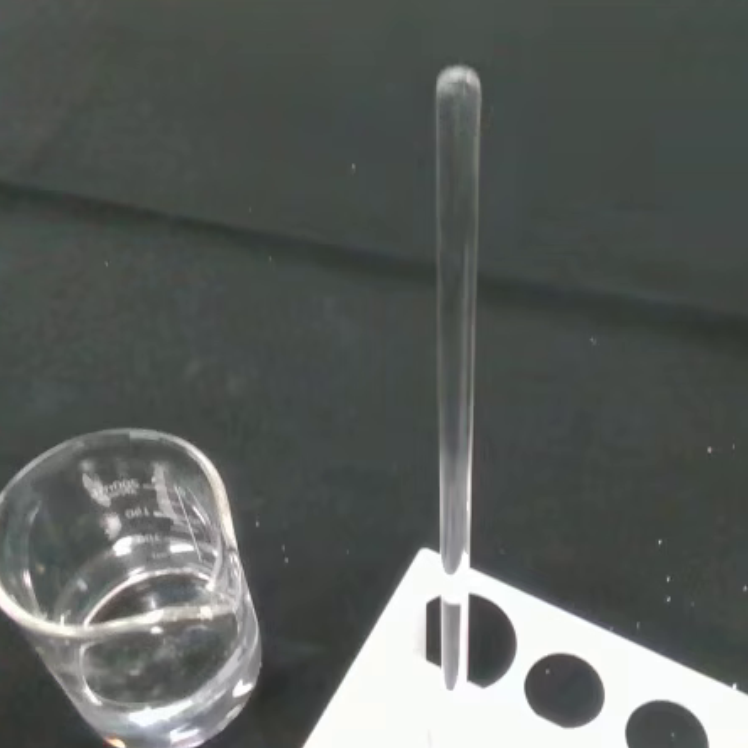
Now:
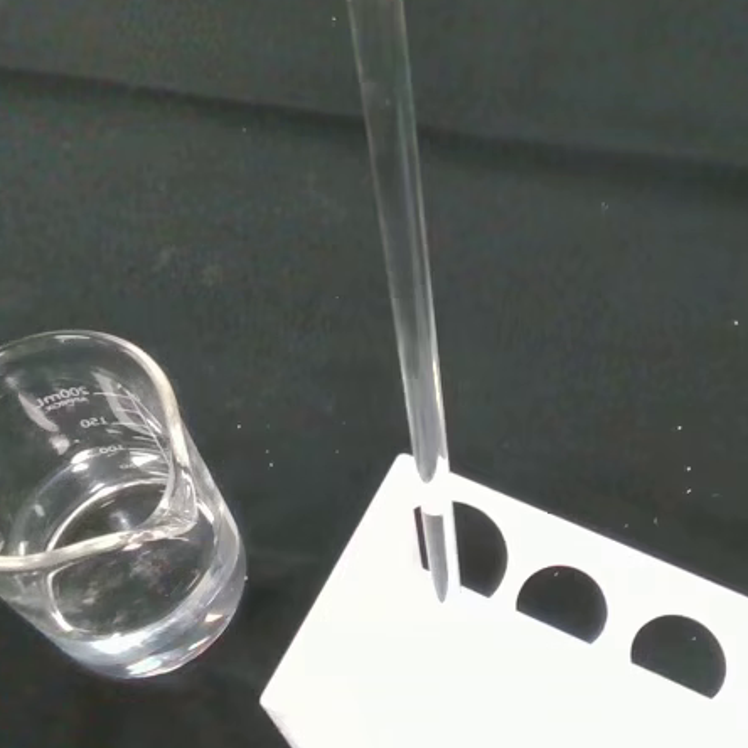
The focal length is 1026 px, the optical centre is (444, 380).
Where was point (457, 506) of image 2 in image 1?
[472, 597]
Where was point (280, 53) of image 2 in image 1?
[304, 191]
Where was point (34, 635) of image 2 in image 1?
[62, 707]
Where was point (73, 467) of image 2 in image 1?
[116, 551]
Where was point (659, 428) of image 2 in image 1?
[642, 541]
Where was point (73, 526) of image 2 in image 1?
[108, 605]
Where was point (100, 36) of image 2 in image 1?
[140, 168]
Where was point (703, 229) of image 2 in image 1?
[680, 365]
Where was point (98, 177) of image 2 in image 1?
[135, 294]
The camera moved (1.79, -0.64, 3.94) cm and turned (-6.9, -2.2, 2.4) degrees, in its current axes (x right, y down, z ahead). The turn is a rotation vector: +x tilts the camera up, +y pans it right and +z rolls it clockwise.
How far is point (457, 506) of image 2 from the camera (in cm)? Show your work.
In image 1: (472, 597)
Lens distortion: small
Corrected for the turn = (472, 597) rotated by (6.9, 2.2, -2.4) degrees = (517, 469)
Disparity in x = 517 - 457 = 60 px
Pixels from centre = 517 - 444 = 73 px
Depth = (focal length × move right - pixels from centre × move ahead) / disparity = (1026 × 1.79 - 73 × 3.94) / 60 = (1836.54 - 287.62) / 60 = 1548.92 / 60 = 25.8 cm
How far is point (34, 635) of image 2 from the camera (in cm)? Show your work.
In image 1: (62, 707)
Lens distortion: small
Corrected for the turn = (62, 707) rotated by (6.9, 2.2, -2.4) degrees = (128, 586)
Disparity in x = 128 - 34 = 94 px
Pixels from centre = 128 - 444 = -316 px
Depth = (focal length × move right - pixels from centre × move ahead) / disparity = (1026 × 1.79 - (-316) × 3.94) / 94 = (1836.54 - (-1245.04)) / 94 = 3081.58 / 94 = 32.8 cm
